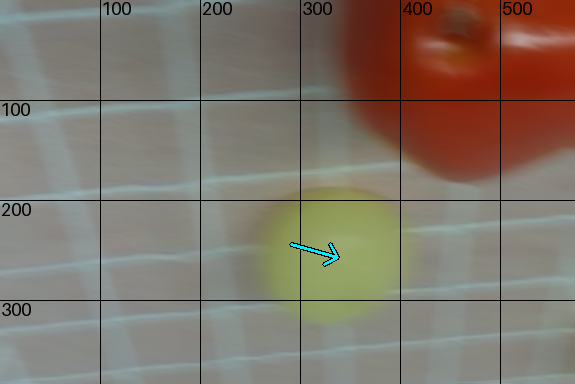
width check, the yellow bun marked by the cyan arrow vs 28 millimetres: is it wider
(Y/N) Y
